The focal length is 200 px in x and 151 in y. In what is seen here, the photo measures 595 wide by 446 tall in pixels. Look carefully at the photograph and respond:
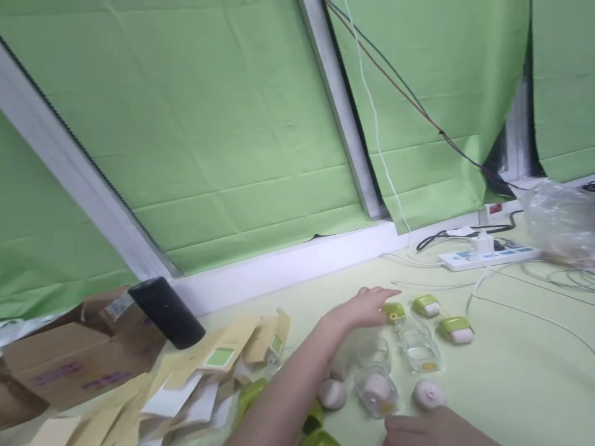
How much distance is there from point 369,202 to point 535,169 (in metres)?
0.835

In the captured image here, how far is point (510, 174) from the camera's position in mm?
777

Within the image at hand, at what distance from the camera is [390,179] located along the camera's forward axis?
617 mm

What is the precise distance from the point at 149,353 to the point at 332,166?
2.696 feet

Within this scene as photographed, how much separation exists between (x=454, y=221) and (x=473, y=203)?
10.8 centimetres

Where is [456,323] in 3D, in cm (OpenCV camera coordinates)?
(26.8, 22.6, 30.6)

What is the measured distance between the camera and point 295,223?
0.706 metres

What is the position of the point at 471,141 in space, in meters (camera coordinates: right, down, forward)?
(0.676, -0.421, 0.681)

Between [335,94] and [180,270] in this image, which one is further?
[180,270]

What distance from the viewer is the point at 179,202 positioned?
0.667 metres

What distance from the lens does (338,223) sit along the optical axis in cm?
70.7

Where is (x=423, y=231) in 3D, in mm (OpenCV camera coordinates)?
(459, 39, 668)

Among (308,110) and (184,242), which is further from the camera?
(184,242)

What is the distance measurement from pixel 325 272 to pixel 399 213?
1.207 feet

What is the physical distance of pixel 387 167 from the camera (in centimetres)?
60.4

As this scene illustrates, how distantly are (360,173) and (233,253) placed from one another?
56.6cm

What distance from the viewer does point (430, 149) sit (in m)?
0.621

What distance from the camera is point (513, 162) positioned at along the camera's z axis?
745 mm

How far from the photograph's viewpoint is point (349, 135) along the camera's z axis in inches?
24.33

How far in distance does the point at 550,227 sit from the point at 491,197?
0.378m
